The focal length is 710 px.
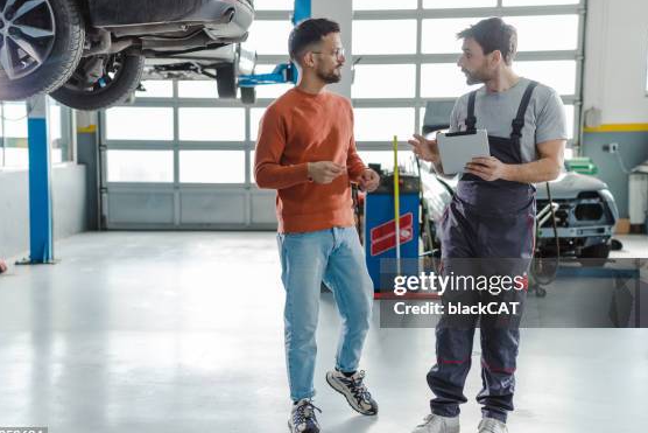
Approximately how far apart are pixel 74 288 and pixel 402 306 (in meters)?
2.84

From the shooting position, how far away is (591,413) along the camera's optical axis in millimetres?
3125

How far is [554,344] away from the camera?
4.29m

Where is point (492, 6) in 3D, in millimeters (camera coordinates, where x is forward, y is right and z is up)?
(9985, 2361, 2942)

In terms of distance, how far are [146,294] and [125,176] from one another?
5229 millimetres

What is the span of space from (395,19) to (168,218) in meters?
4.44

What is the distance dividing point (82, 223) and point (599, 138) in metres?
7.66

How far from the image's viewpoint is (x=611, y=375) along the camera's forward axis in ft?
12.1

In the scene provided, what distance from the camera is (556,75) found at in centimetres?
1013

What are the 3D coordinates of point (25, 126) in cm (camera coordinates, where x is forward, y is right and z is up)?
(866, -366, 110)

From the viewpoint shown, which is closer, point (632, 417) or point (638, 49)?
point (632, 417)

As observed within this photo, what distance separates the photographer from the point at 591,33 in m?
9.99

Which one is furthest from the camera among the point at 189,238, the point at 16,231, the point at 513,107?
the point at 189,238

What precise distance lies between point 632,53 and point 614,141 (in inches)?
49.2

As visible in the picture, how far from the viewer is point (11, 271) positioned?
7026 mm

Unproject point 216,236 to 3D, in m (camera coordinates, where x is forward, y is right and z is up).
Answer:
(10.04, -1.53, -0.28)

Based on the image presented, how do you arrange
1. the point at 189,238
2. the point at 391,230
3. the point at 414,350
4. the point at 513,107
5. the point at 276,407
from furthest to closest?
1. the point at 189,238
2. the point at 391,230
3. the point at 414,350
4. the point at 276,407
5. the point at 513,107

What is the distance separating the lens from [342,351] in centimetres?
304

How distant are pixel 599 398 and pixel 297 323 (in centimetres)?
156

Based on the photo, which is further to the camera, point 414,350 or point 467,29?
point 414,350

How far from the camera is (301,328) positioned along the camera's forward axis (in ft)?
9.07

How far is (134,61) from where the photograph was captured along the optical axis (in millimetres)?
4689

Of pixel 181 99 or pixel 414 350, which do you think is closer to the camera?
pixel 414 350
